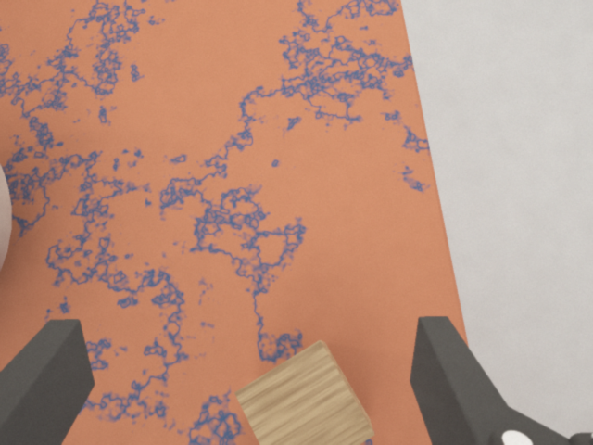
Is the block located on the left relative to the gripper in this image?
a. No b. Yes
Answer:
a. No
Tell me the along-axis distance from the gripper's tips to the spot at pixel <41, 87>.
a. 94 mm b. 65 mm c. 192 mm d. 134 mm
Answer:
c. 192 mm
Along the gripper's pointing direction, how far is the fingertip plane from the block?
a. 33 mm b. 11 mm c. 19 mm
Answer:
a. 33 mm
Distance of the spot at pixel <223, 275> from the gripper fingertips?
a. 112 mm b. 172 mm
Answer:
a. 112 mm
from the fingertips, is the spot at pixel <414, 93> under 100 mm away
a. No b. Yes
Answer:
a. No
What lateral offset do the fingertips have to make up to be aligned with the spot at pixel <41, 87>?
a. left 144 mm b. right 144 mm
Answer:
a. left 144 mm
